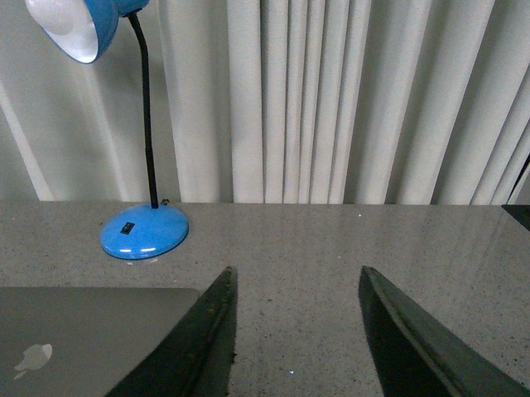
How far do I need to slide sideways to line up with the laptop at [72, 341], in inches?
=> 8.8 in left
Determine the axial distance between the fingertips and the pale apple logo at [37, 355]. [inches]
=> 5.6 in
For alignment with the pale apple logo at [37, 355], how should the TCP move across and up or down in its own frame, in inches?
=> 9.8 in left, 9.6 in down
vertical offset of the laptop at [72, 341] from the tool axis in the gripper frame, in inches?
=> 9.6 in down
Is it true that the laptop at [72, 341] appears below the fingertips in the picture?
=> yes
